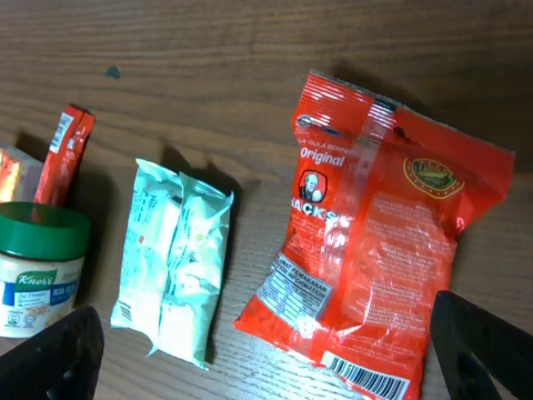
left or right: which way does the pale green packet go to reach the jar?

Left.

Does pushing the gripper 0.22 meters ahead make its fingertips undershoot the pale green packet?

No.

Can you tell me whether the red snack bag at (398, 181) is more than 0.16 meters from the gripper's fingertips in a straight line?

No.

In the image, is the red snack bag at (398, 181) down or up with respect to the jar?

Up.

